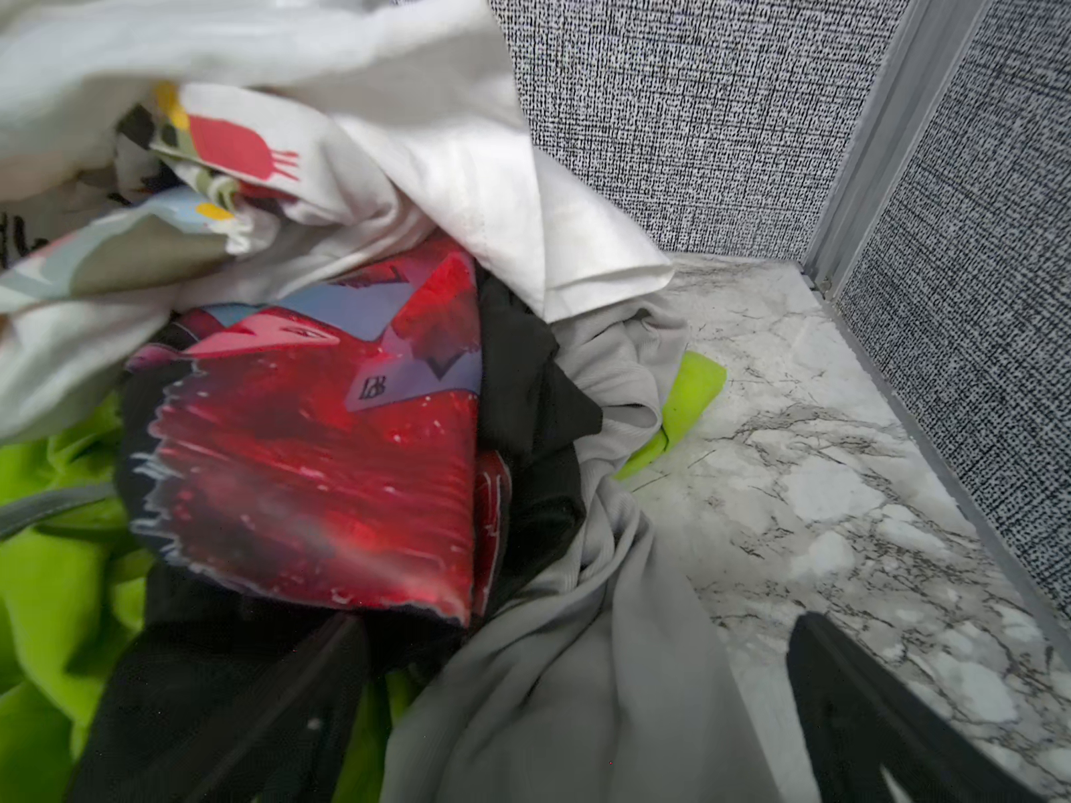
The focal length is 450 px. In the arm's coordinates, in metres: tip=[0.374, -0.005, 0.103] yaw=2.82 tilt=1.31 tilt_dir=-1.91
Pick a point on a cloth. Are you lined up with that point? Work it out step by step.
Cloth: pixel (586, 698)
Where the gripper would land if it went straight down: (566, 690)
Error right in the image ≈ 0.005 m
Error up in the image ≈ -0.002 m
Image right, in the arm's axes = (cos(yaw), sin(yaw)) = (cos(2.82), sin(2.82)) = (-0.949, 0.316)
Image up, in the arm's axes = (-sin(yaw), cos(yaw)) = (-0.316, -0.949)
Move = error right × image right + error up × image up = 0.005 × (-0.949, 0.316) + (-0.002) × (-0.316, -0.949) = (-0.004, 0.003) m
Goal = tip + move = (0.374, -0.005) + (-0.004, 0.003) = (0.370, -0.002) m
Length of the move = √((-0.004)² + 0.003²) = 0.005 m
Lined up (within 0.02 m)? 0.005 < 0.02, so yes
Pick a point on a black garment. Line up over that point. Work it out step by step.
Black garment: pixel (533, 408)
Where the gripper would land if it went straight down: (566, 690)
Error right in the image ≈ -0.014 m
Error up in the image ≈ 0.063 m
Image right, in the arm's axes = (cos(yaw), sin(yaw)) = (cos(2.82), sin(2.82)) = (-0.949, 0.316)
Image up, in the arm's axes = (-sin(yaw), cos(yaw)) = (-0.316, -0.949)
Move = error right × image right + error up × image up = -0.014 × (-0.949, 0.316) + 0.063 × (-0.316, -0.949) = (-0.007, -0.064) m
Goal = tip + move = (0.374, -0.005) + (-0.007, -0.064) = (0.367, -0.069) m
Length of the move = √((-0.007)² + (-0.064)²) = 0.064 m
Lined up before the move (within 0.02 m)? 0.064 ≥ 0.02, so no
